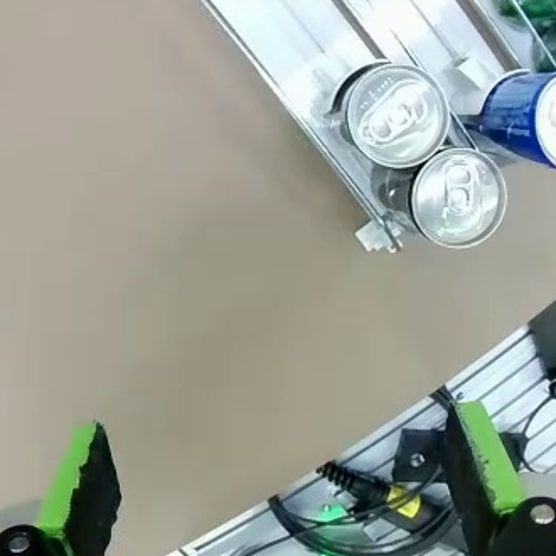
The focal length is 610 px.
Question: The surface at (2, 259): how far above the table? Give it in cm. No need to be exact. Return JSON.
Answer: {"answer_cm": 0}

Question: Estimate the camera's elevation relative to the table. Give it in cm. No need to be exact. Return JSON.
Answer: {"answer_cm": 42}

